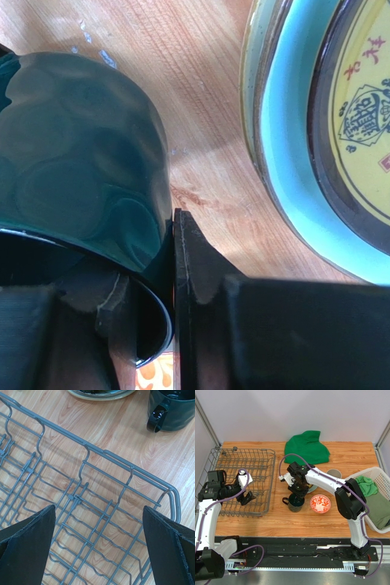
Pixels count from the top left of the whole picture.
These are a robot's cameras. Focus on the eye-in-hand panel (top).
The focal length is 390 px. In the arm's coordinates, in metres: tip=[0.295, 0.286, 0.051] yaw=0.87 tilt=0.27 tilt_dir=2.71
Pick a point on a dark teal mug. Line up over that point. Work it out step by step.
Dark teal mug: at (46, 165)
Where the gripper would land: (159, 166)
Error right in the image ≈ -0.022 m
Error up in the image ≈ 0.048 m
Image right, in the arm's axes = (cos(yaw), sin(yaw)) = (cos(0.87), sin(0.87)) = (0.645, 0.764)
Image up, in the arm's axes = (-sin(yaw), cos(yaw)) = (-0.764, 0.645)
Move = error right × image right + error up × image up = -0.022 × (0.645, 0.764) + 0.048 × (-0.764, 0.645) = (-0.051, 0.014) m
Target = tip + move = (0.295, 0.286) + (-0.051, 0.014) = (0.244, 0.300) m
Length of the move = √((-0.051)² + 0.014²) = 0.053 m
Lined up before the move (within 0.02 m)? 0.053 ≥ 0.02, so no
